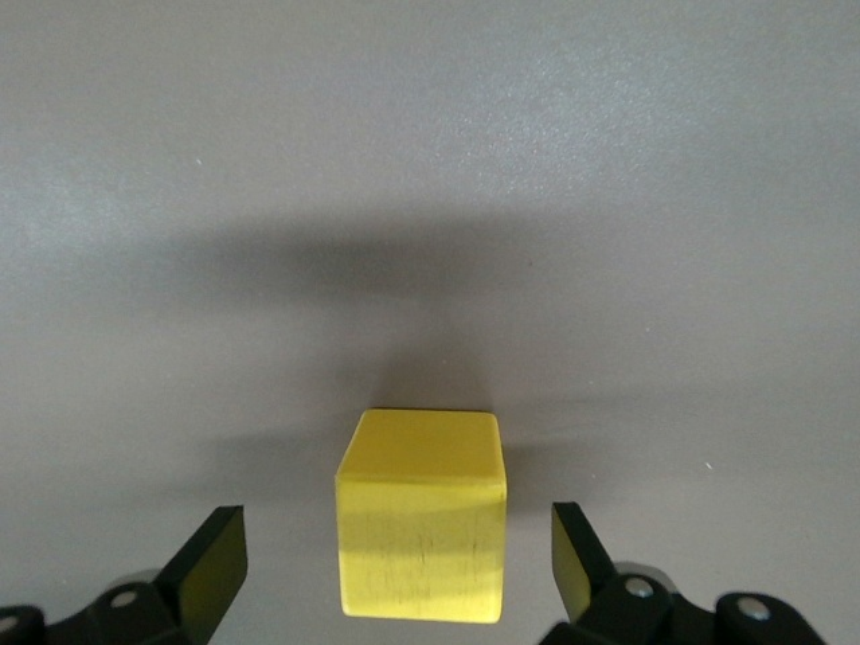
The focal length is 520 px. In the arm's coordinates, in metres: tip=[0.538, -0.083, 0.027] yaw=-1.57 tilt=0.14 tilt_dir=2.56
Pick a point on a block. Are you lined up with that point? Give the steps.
Block: pixel (423, 531)
Spot straight below the gripper: (399, 513)
Error right in the picture ~ 0.009 m
Error up in the picture ~ 0.003 m
Picture right, in the arm's axes = (cos(yaw), sin(yaw)) = (cos(-1.57), sin(-1.57)) = (0.001, -1.000)
Picture up, in the arm's axes = (-sin(yaw), cos(yaw)) = (1.000, 0.001)
Move = error right * picture right + error up * picture up = 0.009 * (0.001, -1.000) + 0.003 * (1.000, 0.001) = (0.003, -0.009) m
Goal = tip + move = (0.538, -0.083) + (0.003, -0.009) = (0.541, -0.092) m
Length of the move = sqrt(0.003**2 + (-0.009)**2) = 0.009 m
Lined up (within 0.02 m)? 0.009 < 0.02, so yes
